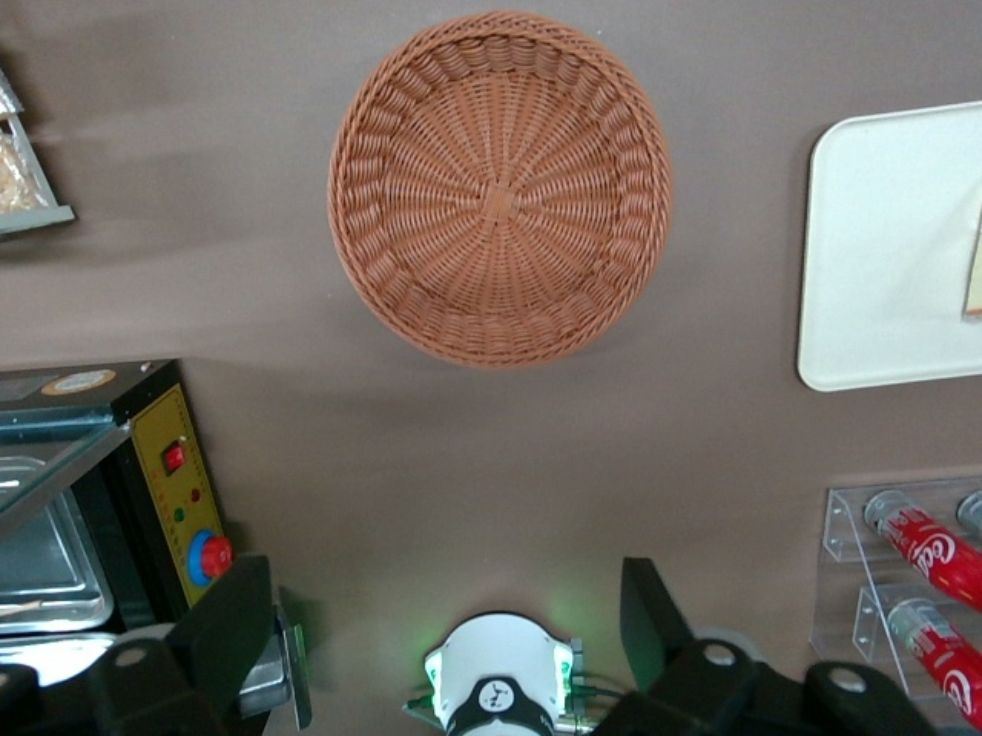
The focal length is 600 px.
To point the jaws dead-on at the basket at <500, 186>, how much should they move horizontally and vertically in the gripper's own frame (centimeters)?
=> right 2.0 centimeters, then up 15.9 centimeters
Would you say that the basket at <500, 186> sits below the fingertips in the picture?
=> no
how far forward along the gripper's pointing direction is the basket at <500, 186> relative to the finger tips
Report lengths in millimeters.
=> 408 millimeters
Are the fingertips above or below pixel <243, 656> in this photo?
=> above
